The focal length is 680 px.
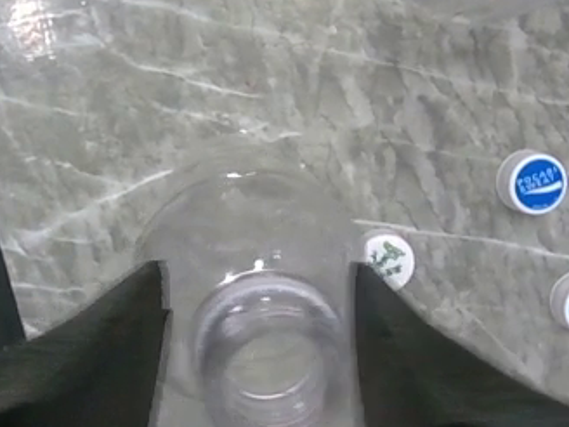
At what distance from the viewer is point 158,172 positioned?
1.051 feet

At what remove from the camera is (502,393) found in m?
0.080

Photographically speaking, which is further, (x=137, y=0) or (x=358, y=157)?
(x=358, y=157)

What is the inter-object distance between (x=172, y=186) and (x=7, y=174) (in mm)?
76

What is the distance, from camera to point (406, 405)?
8.2 centimetres

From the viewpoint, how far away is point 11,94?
1.009 ft

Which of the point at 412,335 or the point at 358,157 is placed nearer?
the point at 412,335

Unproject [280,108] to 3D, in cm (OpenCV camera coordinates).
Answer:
(-0.2, -5.0, 32.1)

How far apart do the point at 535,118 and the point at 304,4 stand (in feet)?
0.415

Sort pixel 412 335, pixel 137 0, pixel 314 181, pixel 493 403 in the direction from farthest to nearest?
pixel 314 181 > pixel 137 0 > pixel 412 335 > pixel 493 403

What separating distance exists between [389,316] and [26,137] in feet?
0.816

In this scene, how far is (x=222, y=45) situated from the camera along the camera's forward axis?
0.313 meters

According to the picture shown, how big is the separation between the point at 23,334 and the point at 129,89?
12.9 centimetres

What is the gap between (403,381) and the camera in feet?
0.278

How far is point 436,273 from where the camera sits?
1.126 ft

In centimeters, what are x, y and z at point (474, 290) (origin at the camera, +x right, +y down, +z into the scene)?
(9.6, 3.9, 34.7)

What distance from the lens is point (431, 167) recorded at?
1.094 feet
